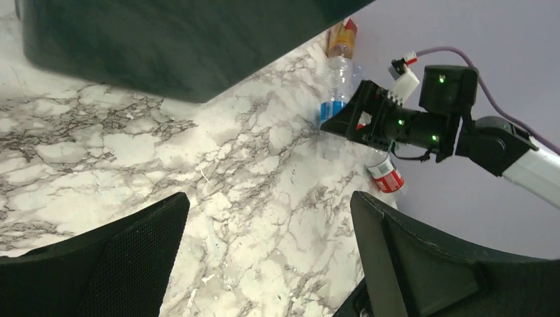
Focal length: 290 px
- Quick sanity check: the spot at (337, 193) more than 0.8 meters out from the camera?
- No.
